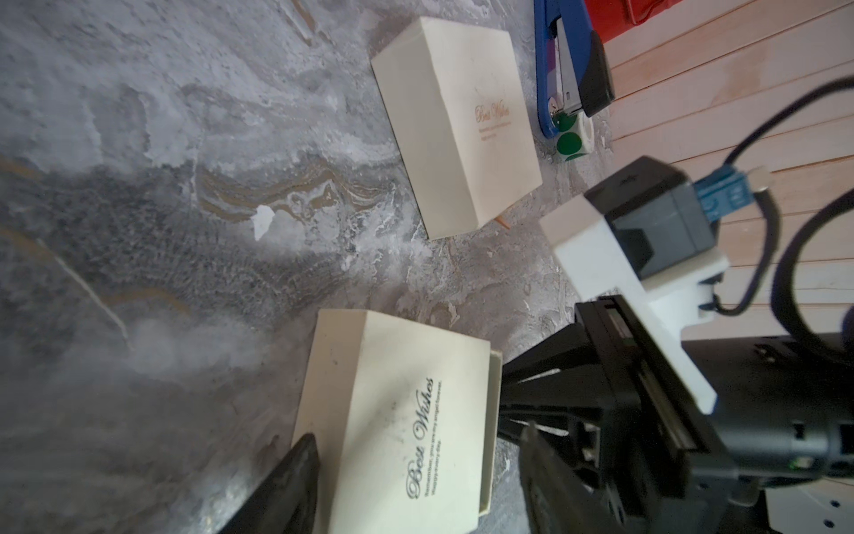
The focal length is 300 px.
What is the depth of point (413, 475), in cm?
10.8
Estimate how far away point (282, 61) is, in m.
0.121
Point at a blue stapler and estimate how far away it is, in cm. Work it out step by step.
Pixel: (574, 71)
Endpoints: (536, 69), (608, 66)
Apparent size = √((608 - 536)² + (69 - 66)²) = 72 px
Actual size ≈ 6.4 cm
Depth = focal length × actual size / apparent size = 300 × 6.4 / 72 = 26.7 cm
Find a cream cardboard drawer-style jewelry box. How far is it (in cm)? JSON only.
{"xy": [446, 73], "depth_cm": 13.8}
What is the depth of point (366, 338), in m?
0.098
